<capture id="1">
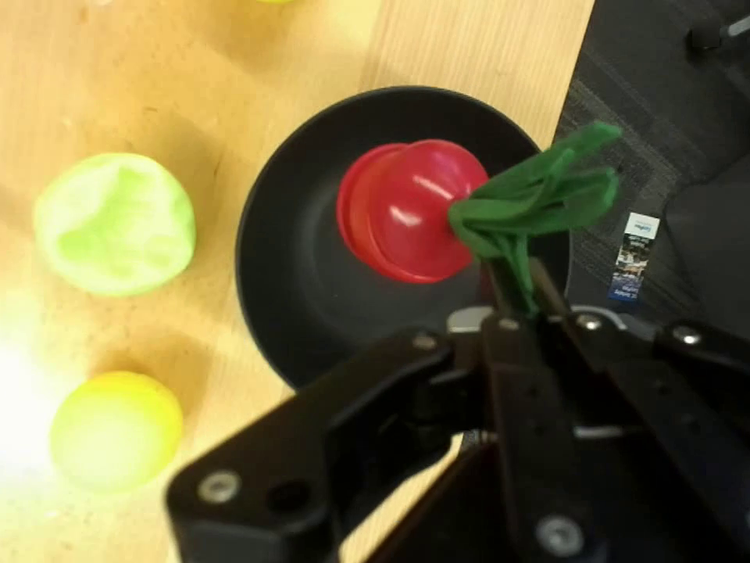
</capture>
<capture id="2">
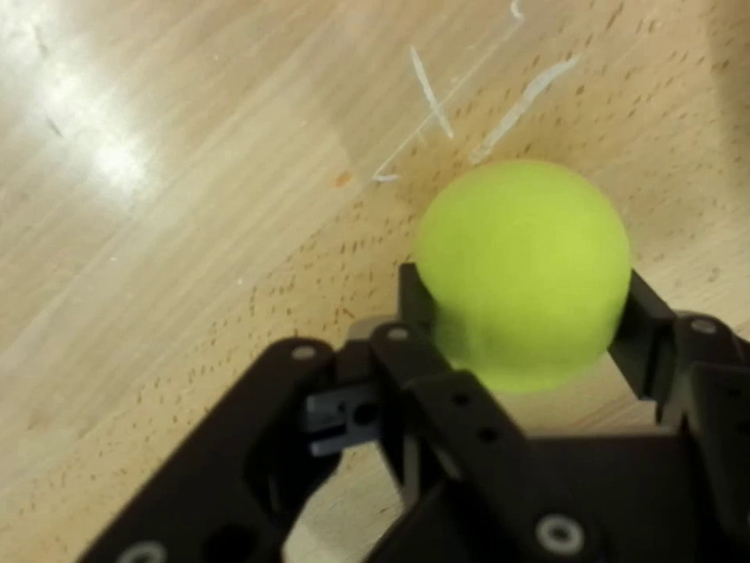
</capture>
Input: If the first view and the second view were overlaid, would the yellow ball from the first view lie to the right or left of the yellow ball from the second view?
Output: Left
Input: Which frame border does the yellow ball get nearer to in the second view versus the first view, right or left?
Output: Right
